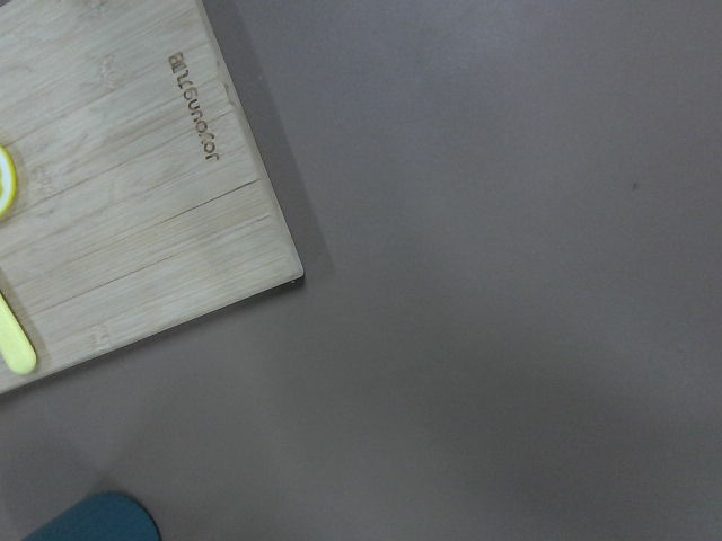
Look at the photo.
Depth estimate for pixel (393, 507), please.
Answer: About 13.3 inches
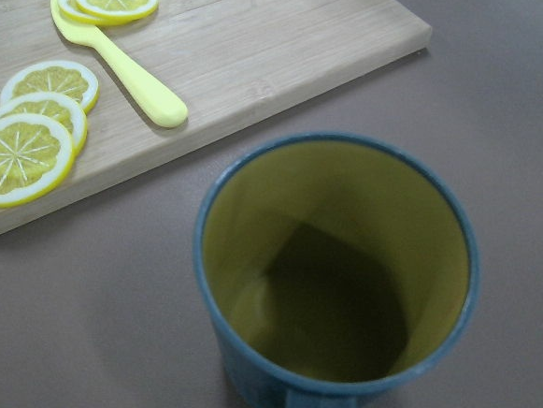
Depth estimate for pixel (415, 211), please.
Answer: About 6.0 inches
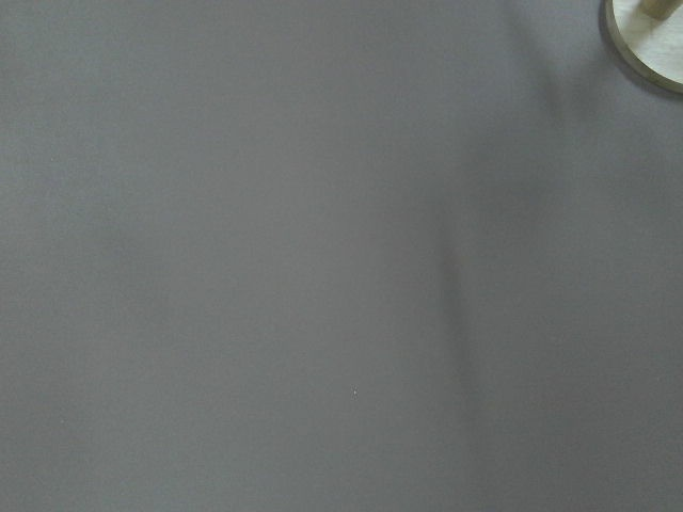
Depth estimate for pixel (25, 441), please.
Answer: About 13.3 inches
